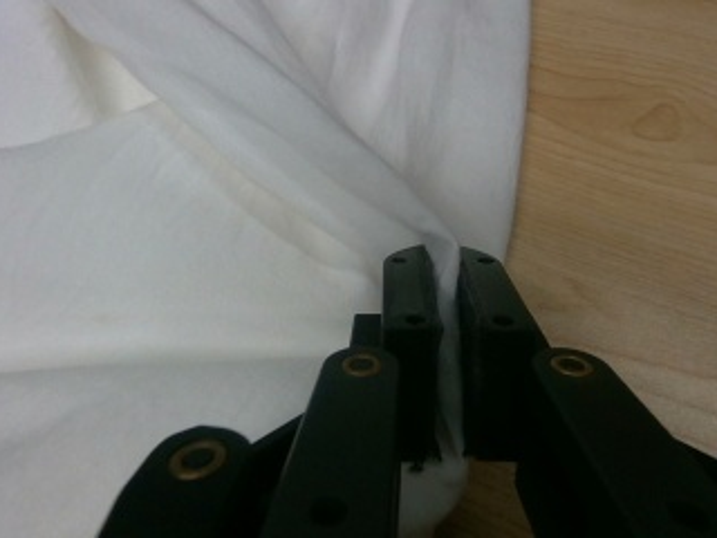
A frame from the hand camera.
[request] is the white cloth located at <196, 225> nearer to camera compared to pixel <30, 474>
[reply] Nope.
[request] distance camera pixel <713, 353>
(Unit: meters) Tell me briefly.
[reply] Close to 0.099 m.
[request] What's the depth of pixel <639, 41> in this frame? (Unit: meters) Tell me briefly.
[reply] Somewhere near 0.142 m.
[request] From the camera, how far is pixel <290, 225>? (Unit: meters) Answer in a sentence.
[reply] It's 0.107 m away.
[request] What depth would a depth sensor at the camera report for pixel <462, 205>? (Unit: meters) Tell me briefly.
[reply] Close to 0.101 m.
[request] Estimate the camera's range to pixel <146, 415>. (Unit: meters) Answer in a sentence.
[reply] I'd estimate 0.093 m.
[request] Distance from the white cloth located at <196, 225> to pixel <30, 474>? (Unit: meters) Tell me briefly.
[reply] Somewhere around 0.056 m.
